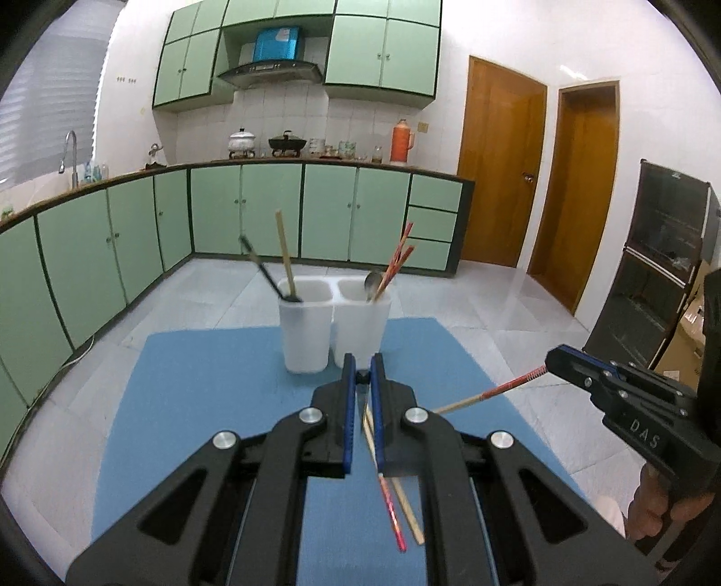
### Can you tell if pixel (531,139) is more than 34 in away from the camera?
Yes

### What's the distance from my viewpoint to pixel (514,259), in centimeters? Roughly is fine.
Approx. 260 cm

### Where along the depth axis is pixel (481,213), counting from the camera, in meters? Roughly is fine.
Approx. 2.38 m

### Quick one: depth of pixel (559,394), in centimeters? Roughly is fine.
Approx. 102 cm

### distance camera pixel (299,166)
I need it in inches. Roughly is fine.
Approx. 66 in

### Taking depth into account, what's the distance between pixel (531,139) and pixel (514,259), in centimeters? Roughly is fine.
Approx. 128 cm

